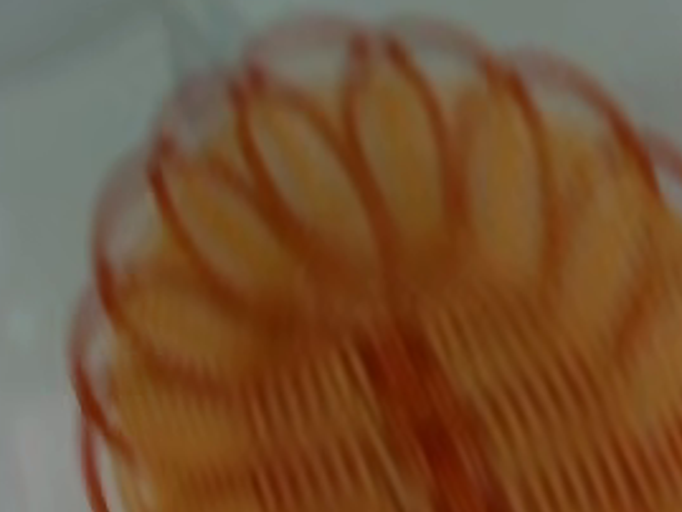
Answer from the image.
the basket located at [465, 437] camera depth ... 33.2 centimeters
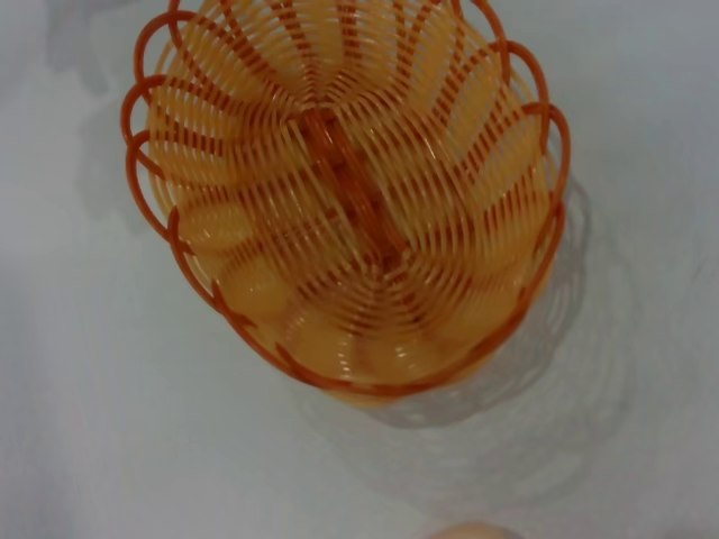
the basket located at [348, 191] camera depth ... 25.7 centimeters
